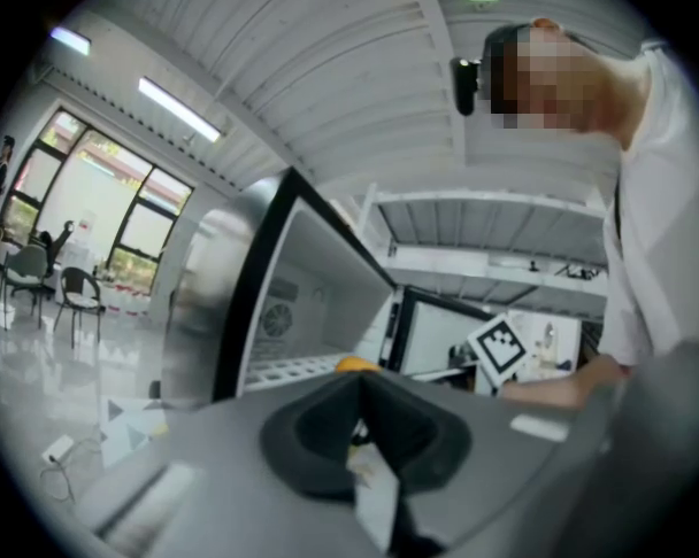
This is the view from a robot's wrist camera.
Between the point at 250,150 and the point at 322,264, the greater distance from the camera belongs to the point at 250,150.
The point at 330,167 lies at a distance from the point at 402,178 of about 1.01m.
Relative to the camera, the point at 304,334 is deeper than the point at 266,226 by 0.33m.
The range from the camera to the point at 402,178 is 1.70m.
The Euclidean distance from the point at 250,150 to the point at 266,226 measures 2.91m.
